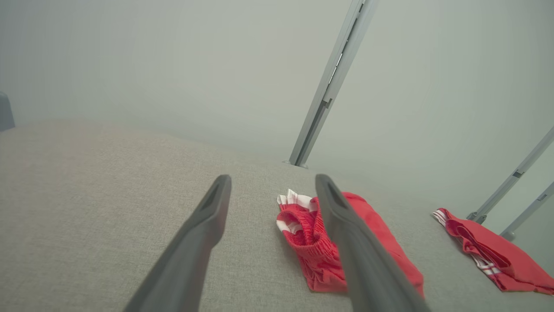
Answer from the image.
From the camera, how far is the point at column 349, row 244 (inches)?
approx. 2.7 inches

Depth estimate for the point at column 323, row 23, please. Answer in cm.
approx. 60.1 centimeters

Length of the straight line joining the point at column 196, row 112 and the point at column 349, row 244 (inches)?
approx. 27.2 inches

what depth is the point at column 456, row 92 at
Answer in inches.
approx. 28.9 inches

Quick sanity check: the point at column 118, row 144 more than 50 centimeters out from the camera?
no

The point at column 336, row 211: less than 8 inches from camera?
yes

